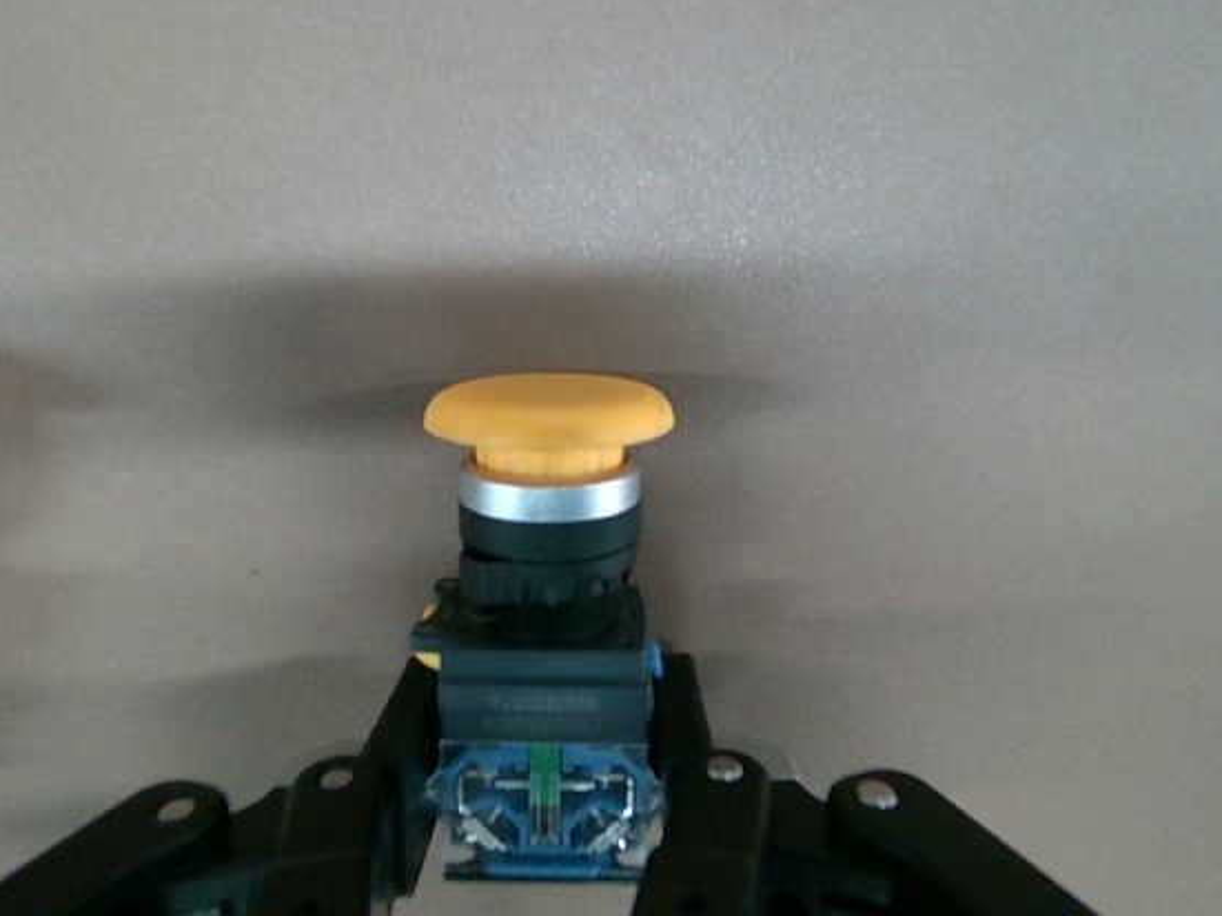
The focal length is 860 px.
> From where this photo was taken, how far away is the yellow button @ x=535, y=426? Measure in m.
approximately 0.134 meters
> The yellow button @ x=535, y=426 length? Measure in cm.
approximately 3.9 centimeters
